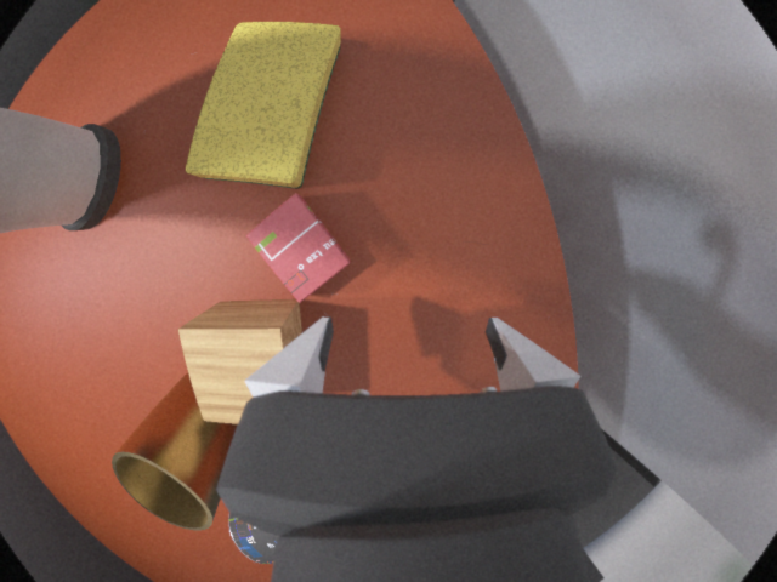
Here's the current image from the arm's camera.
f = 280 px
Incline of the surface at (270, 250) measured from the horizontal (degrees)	0
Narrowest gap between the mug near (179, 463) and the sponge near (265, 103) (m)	0.140
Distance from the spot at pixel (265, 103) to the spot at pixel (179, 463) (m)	0.201
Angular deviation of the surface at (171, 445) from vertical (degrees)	0
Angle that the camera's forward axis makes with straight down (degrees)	15
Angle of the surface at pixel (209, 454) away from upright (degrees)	0
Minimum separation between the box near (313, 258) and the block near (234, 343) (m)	0.005
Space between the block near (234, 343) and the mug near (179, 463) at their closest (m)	0.006
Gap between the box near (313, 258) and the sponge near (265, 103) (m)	0.006
